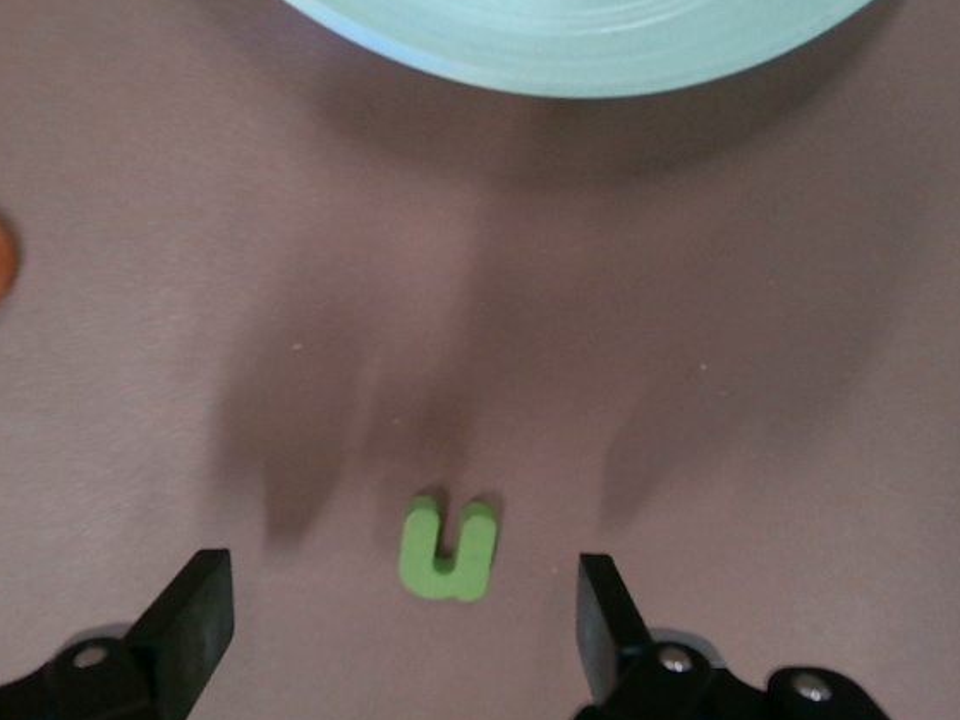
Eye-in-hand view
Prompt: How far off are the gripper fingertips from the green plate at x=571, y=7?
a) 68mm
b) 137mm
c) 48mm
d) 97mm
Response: b)

